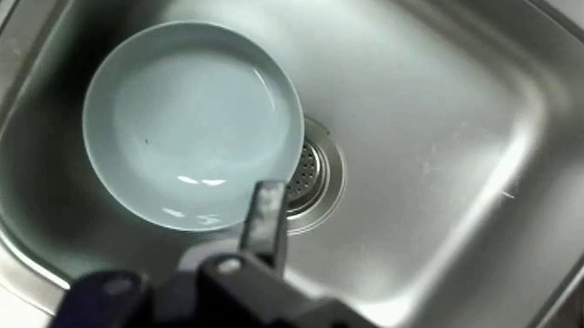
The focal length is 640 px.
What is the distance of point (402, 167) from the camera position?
1.984 ft

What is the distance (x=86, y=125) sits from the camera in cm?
51.6

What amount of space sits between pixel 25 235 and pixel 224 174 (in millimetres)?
179

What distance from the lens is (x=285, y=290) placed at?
0.108 m

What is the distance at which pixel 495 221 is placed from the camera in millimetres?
601

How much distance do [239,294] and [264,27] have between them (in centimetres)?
49.1

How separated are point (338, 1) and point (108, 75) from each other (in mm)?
209

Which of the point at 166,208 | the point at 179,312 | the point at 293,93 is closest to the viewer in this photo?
the point at 179,312

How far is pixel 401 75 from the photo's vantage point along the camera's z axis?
1.918ft

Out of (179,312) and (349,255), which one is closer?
(179,312)

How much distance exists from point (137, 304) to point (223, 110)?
490mm

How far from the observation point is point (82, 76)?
1.751ft

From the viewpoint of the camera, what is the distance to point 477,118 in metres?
0.592

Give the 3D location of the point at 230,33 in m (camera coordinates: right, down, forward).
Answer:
(-0.050, -0.107, 0.525)

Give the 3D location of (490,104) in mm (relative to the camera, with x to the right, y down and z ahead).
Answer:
(185, -56, 589)

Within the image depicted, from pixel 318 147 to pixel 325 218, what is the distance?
70mm

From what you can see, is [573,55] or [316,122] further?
[316,122]

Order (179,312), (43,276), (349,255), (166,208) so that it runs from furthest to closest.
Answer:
1. (349,255)
2. (166,208)
3. (43,276)
4. (179,312)

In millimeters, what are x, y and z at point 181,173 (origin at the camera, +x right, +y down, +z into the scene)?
(-102, 8, 598)

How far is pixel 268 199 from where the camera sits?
0.149 meters

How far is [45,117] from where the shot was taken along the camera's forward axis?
20.18 inches

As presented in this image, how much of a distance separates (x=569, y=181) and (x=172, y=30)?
0.361m

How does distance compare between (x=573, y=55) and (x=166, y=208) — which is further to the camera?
(x=166, y=208)
